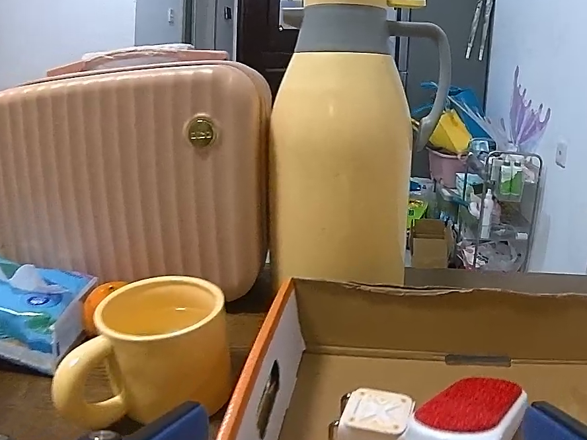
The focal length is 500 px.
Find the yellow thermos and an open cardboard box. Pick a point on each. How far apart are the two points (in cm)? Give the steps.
Yellow thermos: pixel (340, 161), depth ≈ 42.1 cm
Open cardboard box: pixel (250, 386), depth ≈ 26.7 cm
Gap across the image ≈ 16.9 cm
Depth gap = 42.1 - 26.7 = 15.4 cm
Straight-line distance = √(gap across the image² + depth gap²) = √(16.9² + 15.4²) = 22.9 cm
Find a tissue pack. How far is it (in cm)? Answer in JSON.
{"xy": [16, 313], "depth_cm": 33.0}
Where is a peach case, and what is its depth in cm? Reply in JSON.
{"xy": [125, 174], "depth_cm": 40.5}
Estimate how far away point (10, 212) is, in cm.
40.6
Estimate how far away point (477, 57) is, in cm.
271.7
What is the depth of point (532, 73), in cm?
205.5
